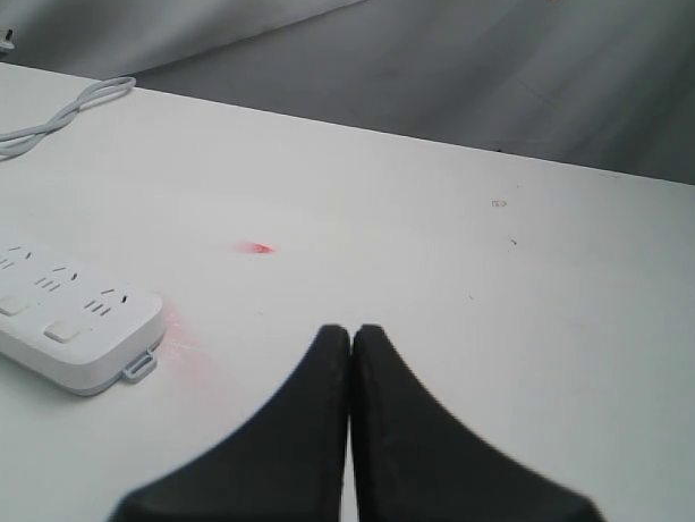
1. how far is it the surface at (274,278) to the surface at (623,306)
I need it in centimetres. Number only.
27.2
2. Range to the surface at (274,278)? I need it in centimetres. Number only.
42.7
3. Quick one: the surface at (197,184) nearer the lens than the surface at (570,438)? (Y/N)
N
